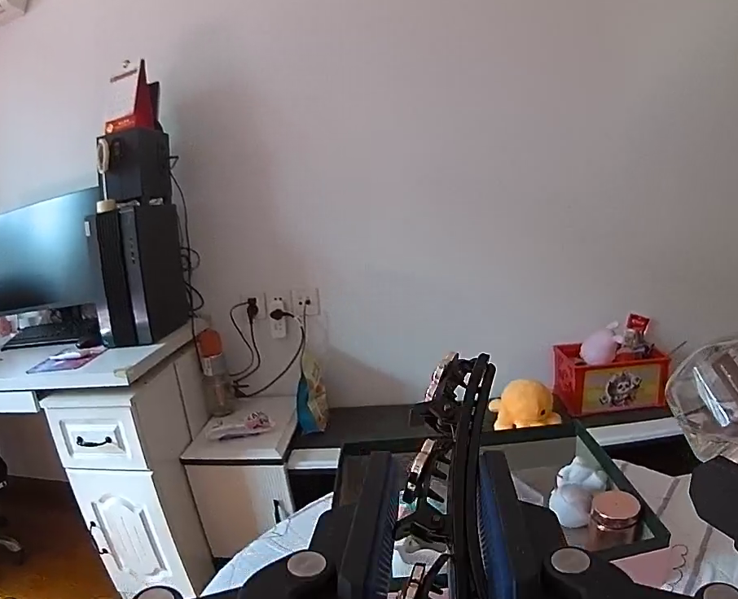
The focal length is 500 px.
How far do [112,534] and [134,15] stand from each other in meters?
1.673

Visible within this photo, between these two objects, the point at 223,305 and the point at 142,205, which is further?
the point at 223,305

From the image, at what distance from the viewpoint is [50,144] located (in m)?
1.536

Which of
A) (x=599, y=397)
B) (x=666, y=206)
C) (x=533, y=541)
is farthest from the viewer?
(x=666, y=206)

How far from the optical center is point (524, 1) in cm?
138.0

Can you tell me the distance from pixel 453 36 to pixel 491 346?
1004 millimetres

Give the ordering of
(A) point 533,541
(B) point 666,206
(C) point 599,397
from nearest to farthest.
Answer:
(A) point 533,541
(C) point 599,397
(B) point 666,206

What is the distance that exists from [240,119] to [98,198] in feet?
1.677

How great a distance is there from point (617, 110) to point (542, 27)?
14.42 inches

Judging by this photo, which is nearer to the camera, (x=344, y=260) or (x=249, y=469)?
(x=249, y=469)

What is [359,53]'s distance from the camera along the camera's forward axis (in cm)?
144.0

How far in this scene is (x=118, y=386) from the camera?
3.541 ft

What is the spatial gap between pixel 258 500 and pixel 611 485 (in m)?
1.050

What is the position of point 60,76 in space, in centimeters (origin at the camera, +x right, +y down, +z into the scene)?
(-118.3, -85.1, 149.6)

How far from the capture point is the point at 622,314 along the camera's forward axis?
4.977 feet

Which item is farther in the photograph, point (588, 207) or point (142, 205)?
point (588, 207)

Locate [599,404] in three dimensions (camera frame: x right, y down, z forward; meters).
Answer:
(0.676, 0.304, 1.344)

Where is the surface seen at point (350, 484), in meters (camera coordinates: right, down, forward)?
(-0.023, 0.202, 0.526)

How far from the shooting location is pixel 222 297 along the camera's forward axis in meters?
1.575

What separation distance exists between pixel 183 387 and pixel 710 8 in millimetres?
2222

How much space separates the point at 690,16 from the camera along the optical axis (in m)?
1.332

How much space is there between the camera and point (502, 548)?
0.078 meters

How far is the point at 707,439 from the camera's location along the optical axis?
4.02 inches
